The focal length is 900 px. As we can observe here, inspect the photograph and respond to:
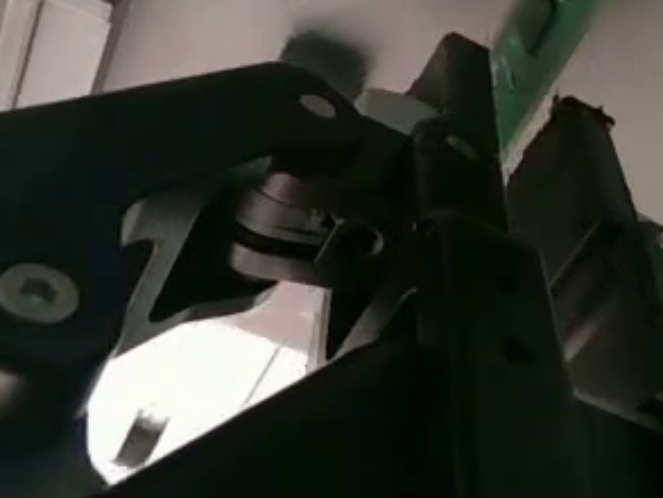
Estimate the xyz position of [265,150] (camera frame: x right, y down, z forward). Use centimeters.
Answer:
(-0.7, -1.1, 10.4)

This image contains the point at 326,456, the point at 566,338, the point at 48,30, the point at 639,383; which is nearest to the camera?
the point at 326,456

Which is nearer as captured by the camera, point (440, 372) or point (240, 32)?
point (440, 372)

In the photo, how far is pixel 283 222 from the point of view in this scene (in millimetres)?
111

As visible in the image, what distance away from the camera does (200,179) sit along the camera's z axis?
0.097 m

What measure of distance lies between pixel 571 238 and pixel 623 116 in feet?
0.184

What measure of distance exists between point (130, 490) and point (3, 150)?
0.037 metres

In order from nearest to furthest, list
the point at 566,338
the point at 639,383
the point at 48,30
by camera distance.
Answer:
the point at 639,383, the point at 566,338, the point at 48,30

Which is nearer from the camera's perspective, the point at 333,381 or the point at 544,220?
the point at 333,381

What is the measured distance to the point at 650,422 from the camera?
0.094m

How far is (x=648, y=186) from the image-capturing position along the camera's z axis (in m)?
0.182

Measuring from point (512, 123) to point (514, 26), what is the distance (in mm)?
19

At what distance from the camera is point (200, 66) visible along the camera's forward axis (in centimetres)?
17.7

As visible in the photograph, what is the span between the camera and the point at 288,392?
81 mm

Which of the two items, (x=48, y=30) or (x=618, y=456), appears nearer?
(x=618, y=456)

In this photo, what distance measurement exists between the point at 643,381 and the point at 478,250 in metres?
0.026

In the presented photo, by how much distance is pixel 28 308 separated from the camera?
2.97 inches

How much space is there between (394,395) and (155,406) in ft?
0.592

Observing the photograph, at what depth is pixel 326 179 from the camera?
10.8 cm

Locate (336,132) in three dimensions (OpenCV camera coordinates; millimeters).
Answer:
(1, -14, 111)

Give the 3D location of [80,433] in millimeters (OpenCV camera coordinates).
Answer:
(-21, 15, 80)

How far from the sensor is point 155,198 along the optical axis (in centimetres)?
9.2

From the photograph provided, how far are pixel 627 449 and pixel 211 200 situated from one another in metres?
0.051
